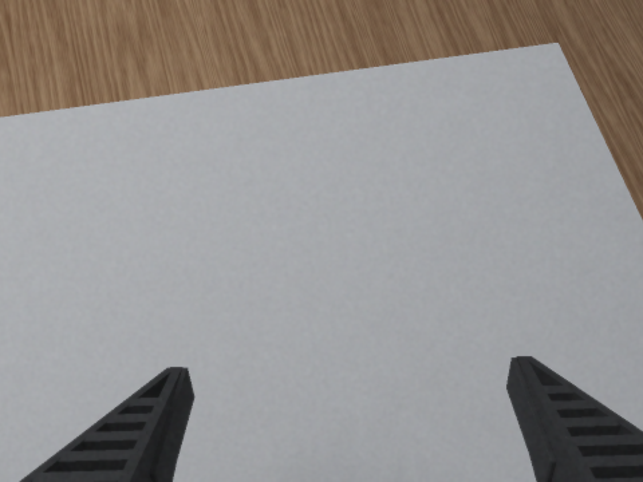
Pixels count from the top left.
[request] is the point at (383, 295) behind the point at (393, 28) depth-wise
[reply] Nope.
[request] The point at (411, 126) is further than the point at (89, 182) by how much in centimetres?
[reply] Roughly 3.8 centimetres.
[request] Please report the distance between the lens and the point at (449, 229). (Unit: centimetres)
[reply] I'd estimate 26.7 centimetres.
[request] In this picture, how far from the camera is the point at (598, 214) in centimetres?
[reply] 28.4 centimetres or so.
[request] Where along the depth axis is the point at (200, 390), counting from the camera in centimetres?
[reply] I'd say 22.4 centimetres.
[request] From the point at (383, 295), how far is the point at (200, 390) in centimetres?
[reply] roughly 8.7 centimetres
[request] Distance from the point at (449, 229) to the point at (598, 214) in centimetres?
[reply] Best guess: 8.4 centimetres.
